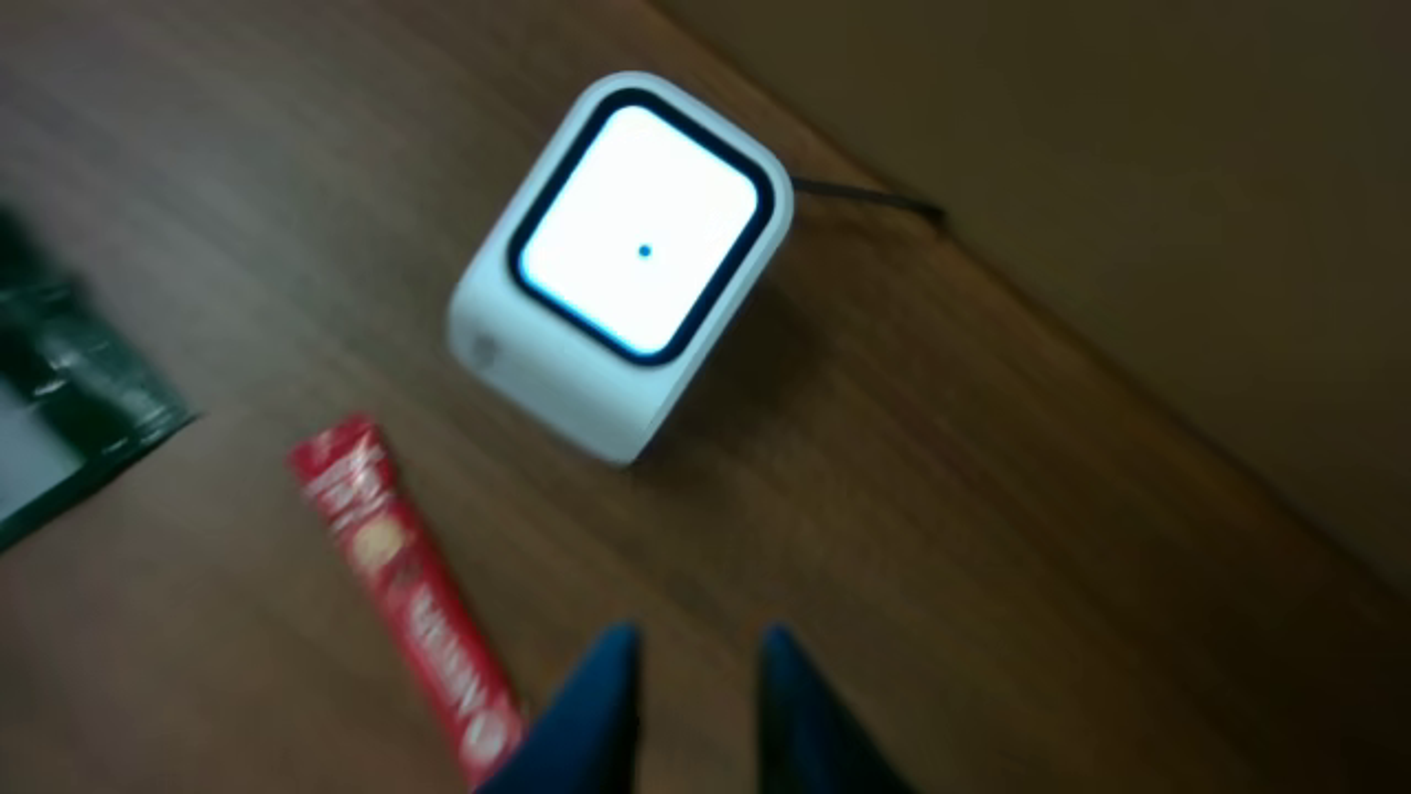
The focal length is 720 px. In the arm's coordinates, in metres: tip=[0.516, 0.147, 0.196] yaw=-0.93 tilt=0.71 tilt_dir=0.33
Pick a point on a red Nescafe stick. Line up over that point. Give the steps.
Red Nescafe stick: at (340, 462)
Spot straight below the gripper: (571, 602)
Offset right in the image ≈ -0.093 m
Offset up in the image ≈ 0.053 m
Image right, in the arm's axes = (cos(yaw), sin(yaw)) = (cos(-0.93), sin(-0.93)) = (0.598, -0.802)
Image up, in the arm's axes = (-sin(yaw), cos(yaw)) = (0.802, 0.598)
Move = offset right × image right + offset up × image up = -0.093 × (0.598, -0.802) + 0.053 × (0.802, 0.598) = (-0.013, 0.106) m
Goal = tip + move = (0.516, 0.147) + (-0.013, 0.106) = (0.503, 0.253) m
Distance to move = √((-0.013)² + 0.106²) = 0.107 m
Lined up before moving (within 0.02 m)? 0.107 ≥ 0.02, so no
